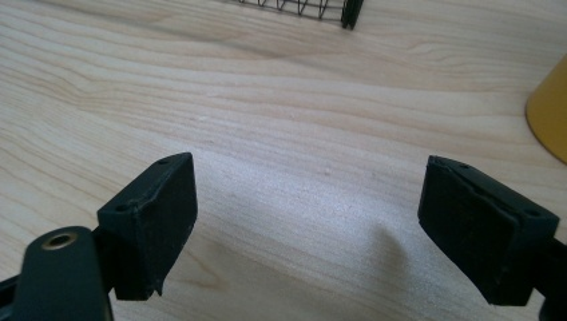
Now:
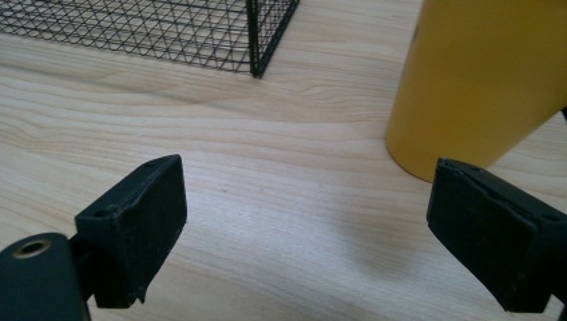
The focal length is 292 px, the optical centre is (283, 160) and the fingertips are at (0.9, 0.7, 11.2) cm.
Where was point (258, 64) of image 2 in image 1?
[351, 12]
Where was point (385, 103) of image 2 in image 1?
[517, 69]
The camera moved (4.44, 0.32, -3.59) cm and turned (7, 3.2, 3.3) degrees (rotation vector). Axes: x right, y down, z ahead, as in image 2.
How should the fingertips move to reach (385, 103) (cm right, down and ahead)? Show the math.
Match in image 1: (517, 69)
Lens distortion: small
Without the rotation = (517, 69) rotated by (-7, -3.2, -3.3) degrees = (481, 98)
Disparity in x = 481 - 385 = 96 px
Pixels from centre = 481 - 283 = 198 px
Depth = (focal length × move right - pixels from centre × move ahead) / disparity = (292 × 4.44 - 198 × (-3.59)) / 96 = (1296.48 - (-710.82)) / 96 = 2007.3 / 96 = 20.9 cm
Right of the camera = (x - centre x) × depth / focal length = (385 - 283) × 20.9 / 292 = 7.3 cm
Down from the camera = (y - centre y) × depth / focal length = (103 - 160) × 20.9 / 292 = -4.1 cm
Offset = (right, down, depth) - fingertips = (7.3, -4.1, 20.9) - (0.9, 0.7, 11.2) = (6.4, -4.8, 9.7) cm
If I closed now, would that point be between the fingertips? no
